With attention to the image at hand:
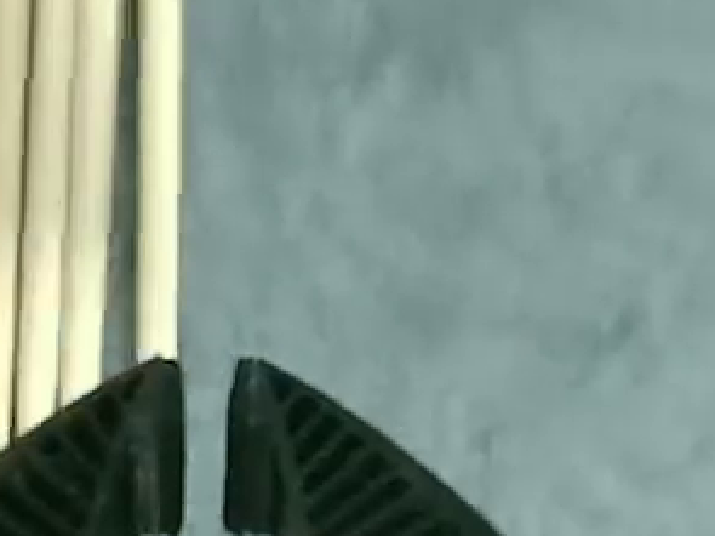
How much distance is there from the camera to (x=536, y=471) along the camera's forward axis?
0.172 m

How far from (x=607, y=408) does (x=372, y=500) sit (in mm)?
77

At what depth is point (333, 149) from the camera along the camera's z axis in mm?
154

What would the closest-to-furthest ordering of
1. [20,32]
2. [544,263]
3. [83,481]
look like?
[83,481] → [20,32] → [544,263]

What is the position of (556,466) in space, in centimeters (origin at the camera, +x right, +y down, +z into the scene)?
(3.0, 3.0, 17.2)

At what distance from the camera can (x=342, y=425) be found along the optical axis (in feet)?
0.372

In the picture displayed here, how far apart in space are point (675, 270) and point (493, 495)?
4.4cm

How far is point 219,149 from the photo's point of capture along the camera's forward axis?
15.0 centimetres

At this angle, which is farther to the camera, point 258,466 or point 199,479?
point 199,479

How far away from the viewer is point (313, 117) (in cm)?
15.2

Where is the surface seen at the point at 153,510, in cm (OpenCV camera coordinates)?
(-2.1, 2.5, 11.2)

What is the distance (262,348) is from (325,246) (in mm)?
17

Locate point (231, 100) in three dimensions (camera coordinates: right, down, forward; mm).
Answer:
(-17, -23, 149)

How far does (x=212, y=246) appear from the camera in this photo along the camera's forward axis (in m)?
0.153

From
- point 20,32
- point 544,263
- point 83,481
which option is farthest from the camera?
point 544,263

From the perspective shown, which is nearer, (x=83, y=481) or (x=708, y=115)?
(x=83, y=481)

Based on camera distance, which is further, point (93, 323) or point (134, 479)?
point (93, 323)

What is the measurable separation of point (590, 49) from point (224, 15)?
0.175 feet

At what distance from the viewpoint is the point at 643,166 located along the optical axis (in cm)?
16.6

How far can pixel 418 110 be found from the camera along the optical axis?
6.13 inches

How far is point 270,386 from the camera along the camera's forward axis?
0.119 m

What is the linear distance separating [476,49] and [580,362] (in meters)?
0.050

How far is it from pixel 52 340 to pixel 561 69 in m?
0.082
